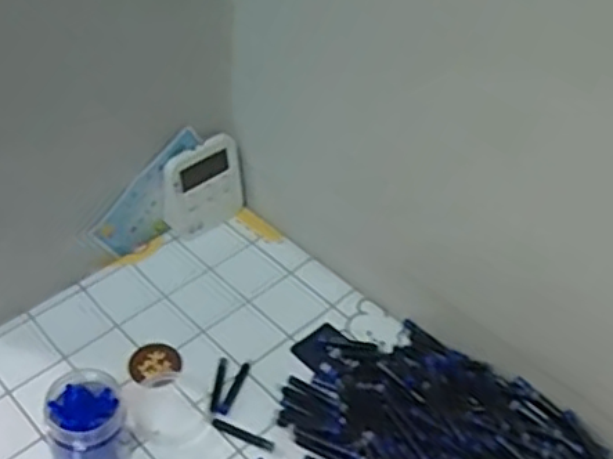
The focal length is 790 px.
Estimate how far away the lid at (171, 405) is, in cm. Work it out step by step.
Edges: (123, 399), (207, 399)
Real size ≈ 5.9 cm
Size in pixels = 207 - 123 = 84 px
Depth = focal length * real size / size in pixels = 790 * 5.9 / 84 = 55.5 cm
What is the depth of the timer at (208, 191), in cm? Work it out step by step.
Edges: (208, 137), (208, 230)
Real size ≈ 8.1 cm
Size in pixels = 230 - 137 = 93 px
Depth = focal length * real size / size in pixels = 790 * 8.1 / 93 = 68.8 cm
